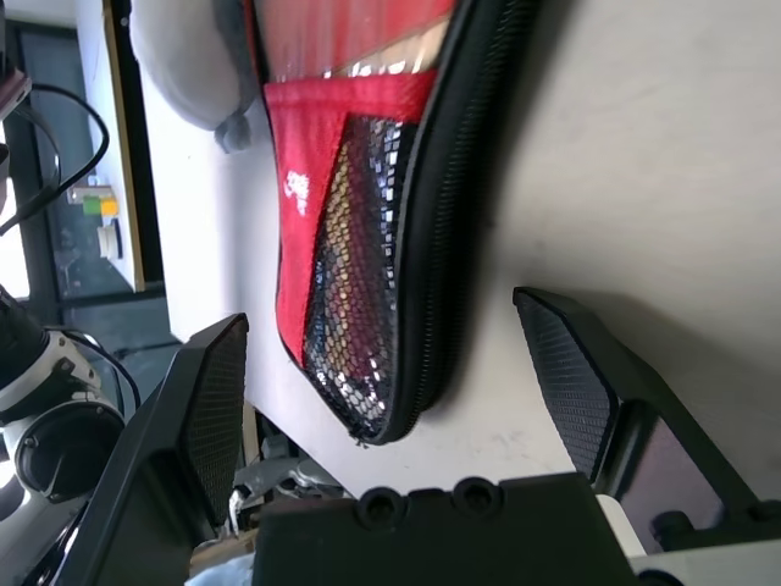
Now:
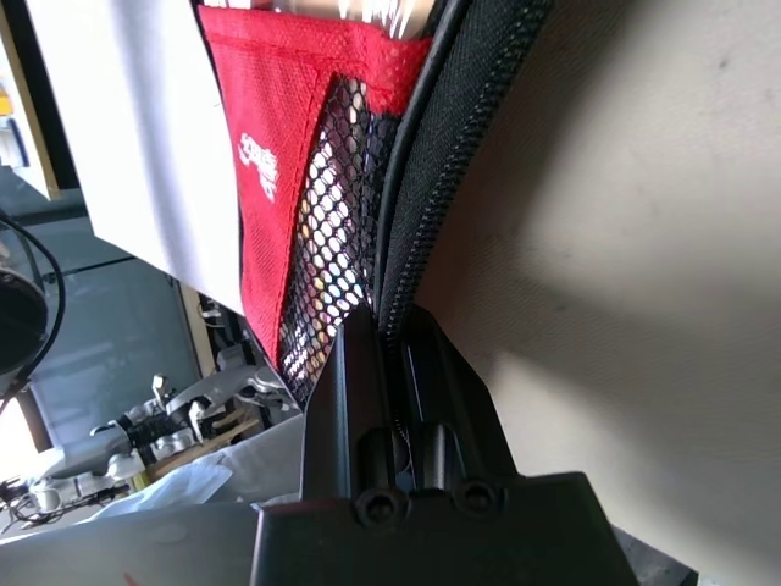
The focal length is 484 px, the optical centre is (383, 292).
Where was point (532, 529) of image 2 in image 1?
on the gripper
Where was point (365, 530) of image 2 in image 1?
on the gripper
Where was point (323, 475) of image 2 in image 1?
on the gripper
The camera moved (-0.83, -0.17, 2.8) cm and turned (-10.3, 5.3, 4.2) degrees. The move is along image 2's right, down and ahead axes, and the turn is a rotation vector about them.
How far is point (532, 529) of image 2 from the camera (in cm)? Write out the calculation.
In image 1: it moves with the camera, so can't triangulate
Depth by eye ≈ 5.8 cm
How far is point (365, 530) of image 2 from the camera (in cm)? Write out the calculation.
In image 1: it moves with the camera, so can't triangulate
Depth by eye ≈ 6.1 cm
